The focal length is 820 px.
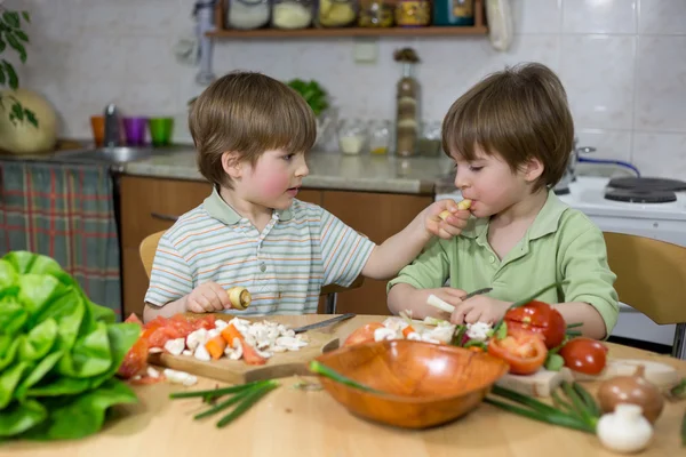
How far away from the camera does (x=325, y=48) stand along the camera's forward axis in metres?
3.31

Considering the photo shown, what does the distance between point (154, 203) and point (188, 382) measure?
6.13ft

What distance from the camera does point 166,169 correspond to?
2893mm

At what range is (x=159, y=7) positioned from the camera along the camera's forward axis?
3510 millimetres

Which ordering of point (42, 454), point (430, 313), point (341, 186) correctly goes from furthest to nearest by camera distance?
1. point (341, 186)
2. point (430, 313)
3. point (42, 454)

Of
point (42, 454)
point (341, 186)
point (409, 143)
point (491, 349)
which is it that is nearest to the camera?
point (42, 454)

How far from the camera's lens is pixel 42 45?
3686 mm

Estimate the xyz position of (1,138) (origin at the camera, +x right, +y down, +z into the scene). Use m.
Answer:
(-1.33, -0.35, 3.21)

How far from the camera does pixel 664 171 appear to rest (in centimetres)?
295

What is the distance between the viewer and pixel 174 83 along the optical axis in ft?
11.7

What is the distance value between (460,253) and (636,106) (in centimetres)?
155

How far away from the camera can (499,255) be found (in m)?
1.68

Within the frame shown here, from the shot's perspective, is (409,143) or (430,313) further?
(409,143)

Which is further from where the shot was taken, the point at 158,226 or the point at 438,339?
the point at 158,226

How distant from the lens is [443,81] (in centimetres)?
318

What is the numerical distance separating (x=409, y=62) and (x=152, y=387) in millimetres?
2267

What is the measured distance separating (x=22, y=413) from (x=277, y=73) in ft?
8.46

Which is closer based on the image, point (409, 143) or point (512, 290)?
point (512, 290)

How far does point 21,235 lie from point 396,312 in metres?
1.98

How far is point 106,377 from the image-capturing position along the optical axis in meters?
1.03

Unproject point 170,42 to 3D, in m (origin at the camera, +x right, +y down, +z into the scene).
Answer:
(-0.74, -0.80, 3.53)

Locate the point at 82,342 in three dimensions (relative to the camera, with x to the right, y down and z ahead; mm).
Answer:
(-326, 143, 1028)

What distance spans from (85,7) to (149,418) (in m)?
2.98
